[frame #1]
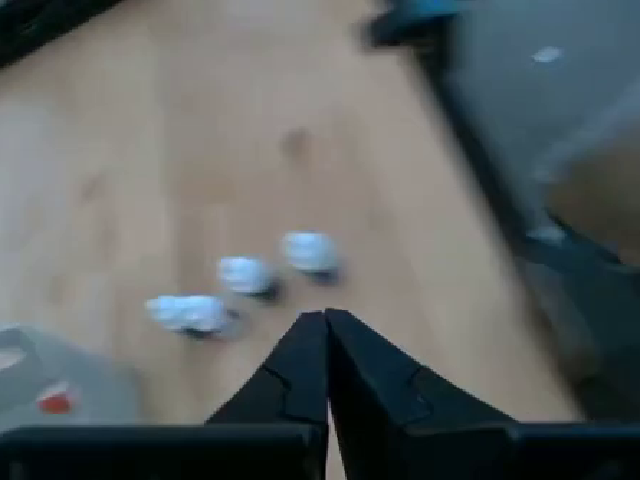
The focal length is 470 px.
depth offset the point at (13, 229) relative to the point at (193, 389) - 10.4 centimeters
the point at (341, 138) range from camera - 30.4 centimeters
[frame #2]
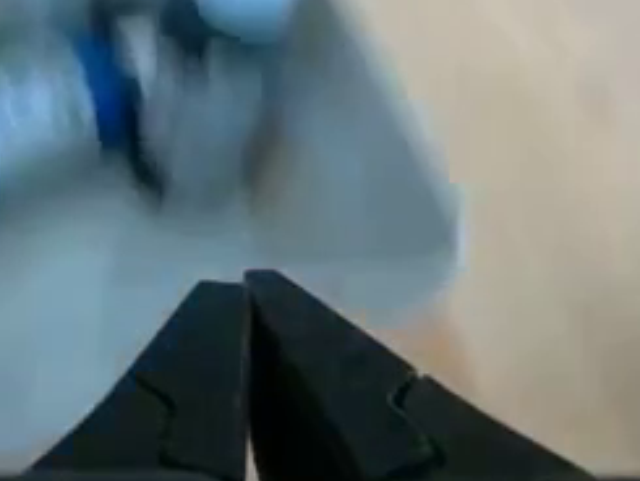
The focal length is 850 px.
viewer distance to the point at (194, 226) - 26.6 centimeters
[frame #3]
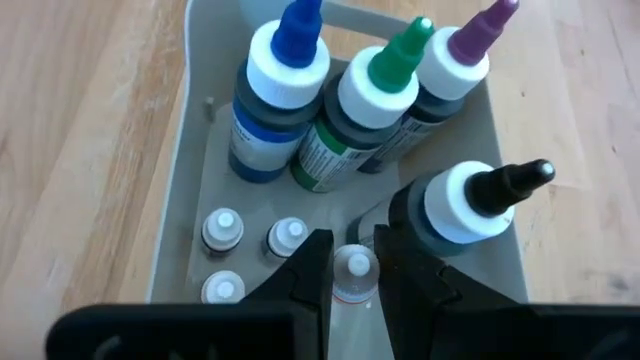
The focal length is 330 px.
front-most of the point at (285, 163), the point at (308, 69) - the point at (308, 69)
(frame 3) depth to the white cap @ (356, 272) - 9.0 centimeters
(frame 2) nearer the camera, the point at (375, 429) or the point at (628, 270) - the point at (375, 429)
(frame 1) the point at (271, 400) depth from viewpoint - 6.4 centimeters
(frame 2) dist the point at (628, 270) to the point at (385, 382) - 27.2 centimeters
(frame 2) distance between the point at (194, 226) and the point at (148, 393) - 19.8 centimeters
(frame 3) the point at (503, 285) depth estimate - 12.8 centimeters
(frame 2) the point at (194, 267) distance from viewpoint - 25.7 centimeters
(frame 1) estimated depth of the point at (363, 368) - 7.6 centimeters
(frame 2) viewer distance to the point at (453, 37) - 38.1 centimeters
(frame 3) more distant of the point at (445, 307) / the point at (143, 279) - the point at (143, 279)
